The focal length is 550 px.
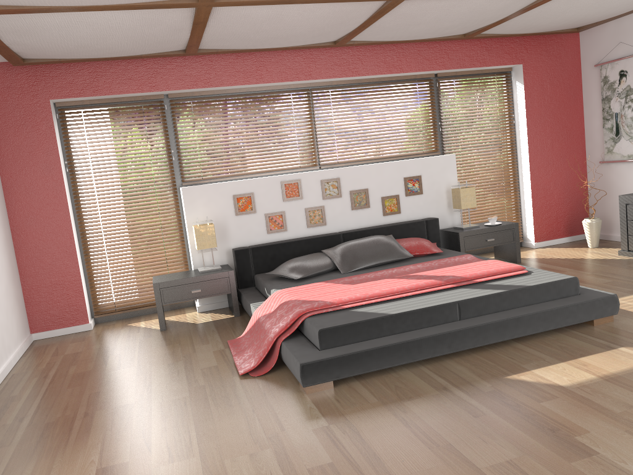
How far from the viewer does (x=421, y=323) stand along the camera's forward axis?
11.1ft

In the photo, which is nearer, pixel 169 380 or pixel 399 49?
pixel 169 380

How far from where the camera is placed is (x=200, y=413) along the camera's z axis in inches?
117

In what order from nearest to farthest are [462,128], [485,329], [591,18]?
[485,329], [591,18], [462,128]

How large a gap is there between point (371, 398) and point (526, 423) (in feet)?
2.59

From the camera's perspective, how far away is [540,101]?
20.5 feet

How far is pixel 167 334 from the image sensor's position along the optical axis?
461 cm

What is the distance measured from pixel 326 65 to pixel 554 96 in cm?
276

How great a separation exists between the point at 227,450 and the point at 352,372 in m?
0.87

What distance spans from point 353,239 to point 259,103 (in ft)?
5.47

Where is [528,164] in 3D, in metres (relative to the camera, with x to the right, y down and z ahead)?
(2.44, -0.84, 6.30)

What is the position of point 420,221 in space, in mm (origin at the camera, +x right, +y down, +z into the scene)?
(1073, -162, 5647)

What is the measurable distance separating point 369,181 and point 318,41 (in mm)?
1465

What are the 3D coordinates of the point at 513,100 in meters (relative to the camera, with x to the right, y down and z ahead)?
(2.30, -1.60, 6.39)

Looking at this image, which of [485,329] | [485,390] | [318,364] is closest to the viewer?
[485,390]

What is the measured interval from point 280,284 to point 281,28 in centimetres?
203

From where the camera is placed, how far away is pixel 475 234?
555 cm

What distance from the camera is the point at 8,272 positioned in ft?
15.0

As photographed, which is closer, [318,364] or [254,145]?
[318,364]

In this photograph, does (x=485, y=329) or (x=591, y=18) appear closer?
(x=485, y=329)

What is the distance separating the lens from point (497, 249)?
6.03 meters

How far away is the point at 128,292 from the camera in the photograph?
5.34m

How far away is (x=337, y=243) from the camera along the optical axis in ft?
17.7
